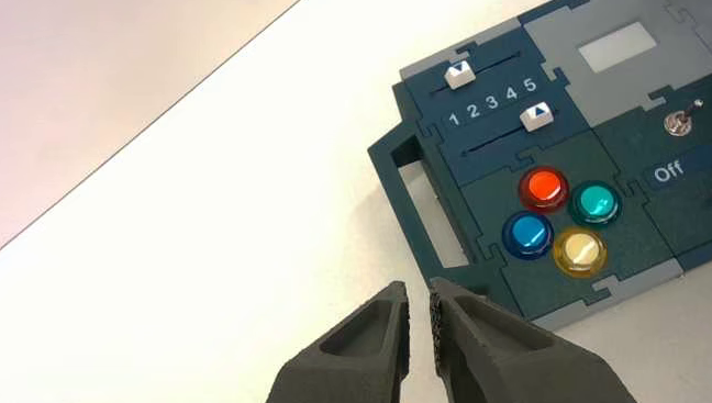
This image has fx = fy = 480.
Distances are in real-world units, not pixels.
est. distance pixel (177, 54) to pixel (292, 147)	143 millimeters.
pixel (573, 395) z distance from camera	69 millimeters.
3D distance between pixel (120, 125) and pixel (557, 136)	386 millimeters.
